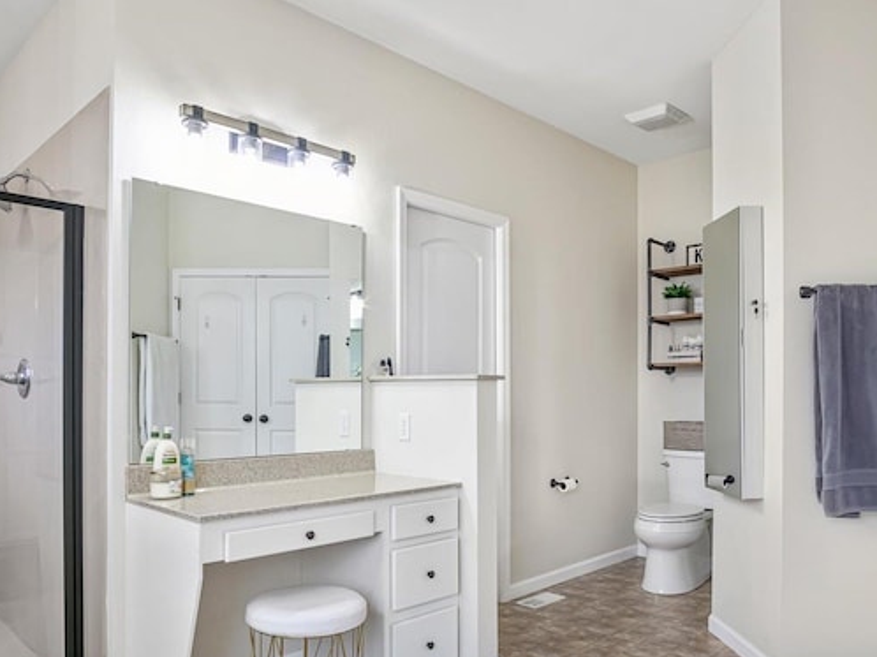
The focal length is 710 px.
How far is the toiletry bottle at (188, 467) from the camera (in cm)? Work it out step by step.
Edges: (187, 437), (189, 496)
Real size: about 20.4 cm
Size in pixels = sqrt((189 - 187)^2 + (496 - 437)^2) = 59 px
Distance from the camera = focal length * real size / size in pixels = 710 * 20.4 / 59 = 245.5 cm
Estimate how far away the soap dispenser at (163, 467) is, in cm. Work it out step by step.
Edges: (165, 426), (165, 499)
Real size: about 24.1 cm
Size in pixels = 499 - 426 = 73 px
Distance from the camera = focal length * real size / size in pixels = 710 * 24.1 / 73 = 234.4 cm
